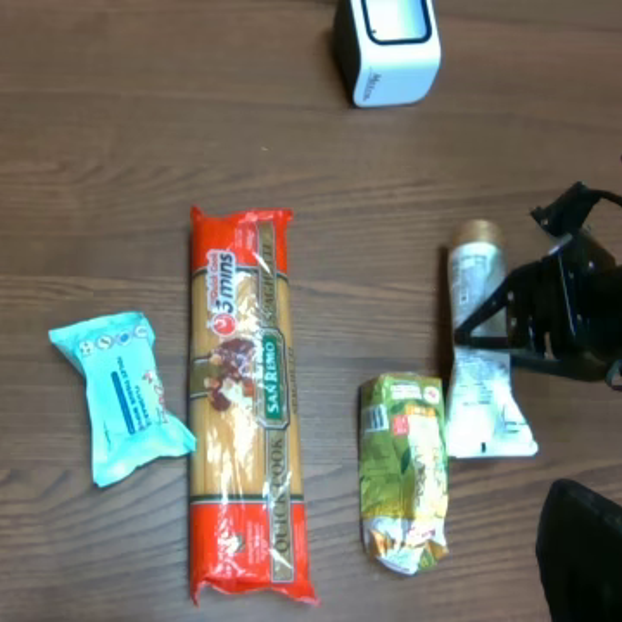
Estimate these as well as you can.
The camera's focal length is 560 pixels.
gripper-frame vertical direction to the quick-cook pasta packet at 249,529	down
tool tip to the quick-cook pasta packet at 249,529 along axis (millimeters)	210
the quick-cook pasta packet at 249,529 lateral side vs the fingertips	right
